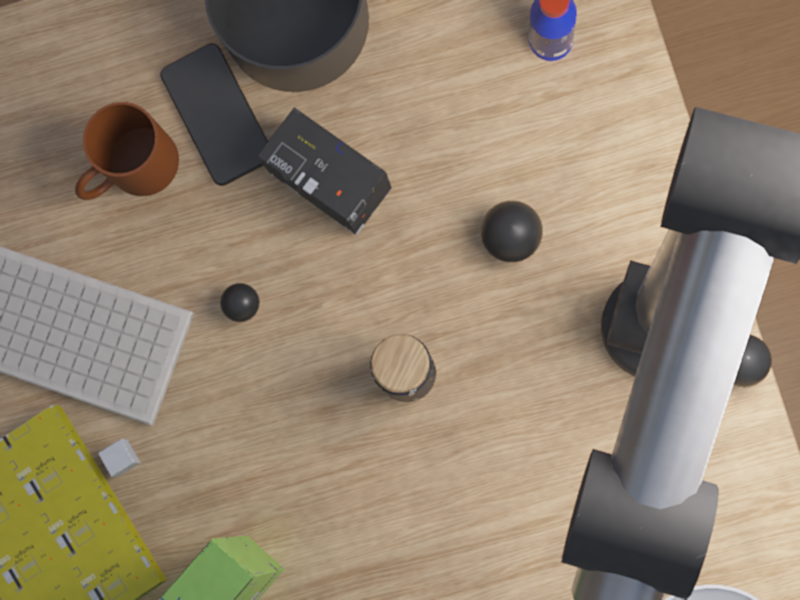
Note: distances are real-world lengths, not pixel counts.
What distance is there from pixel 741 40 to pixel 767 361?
39.97 inches

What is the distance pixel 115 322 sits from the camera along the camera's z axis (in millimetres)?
1582

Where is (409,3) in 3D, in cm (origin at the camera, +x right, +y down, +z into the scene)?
(1.1, -33.2, 162.7)

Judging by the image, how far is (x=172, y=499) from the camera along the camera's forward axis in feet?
5.139

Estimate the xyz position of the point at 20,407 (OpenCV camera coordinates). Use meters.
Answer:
(-0.416, 0.118, 1.593)

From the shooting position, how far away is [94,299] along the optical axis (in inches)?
62.49

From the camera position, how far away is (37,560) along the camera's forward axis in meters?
1.538

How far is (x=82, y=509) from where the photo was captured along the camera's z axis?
154.2 cm

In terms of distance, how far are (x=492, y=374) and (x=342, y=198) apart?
0.249 metres

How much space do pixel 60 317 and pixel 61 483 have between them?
181 mm

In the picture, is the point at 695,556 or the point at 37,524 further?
the point at 37,524

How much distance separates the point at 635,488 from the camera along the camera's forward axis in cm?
105.3

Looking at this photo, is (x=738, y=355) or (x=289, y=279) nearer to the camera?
(x=738, y=355)

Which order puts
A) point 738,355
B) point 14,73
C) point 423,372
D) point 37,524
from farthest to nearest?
point 14,73
point 37,524
point 423,372
point 738,355

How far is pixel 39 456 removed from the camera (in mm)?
1554

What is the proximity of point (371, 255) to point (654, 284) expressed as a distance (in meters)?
0.403

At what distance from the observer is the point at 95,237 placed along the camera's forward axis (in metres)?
1.615
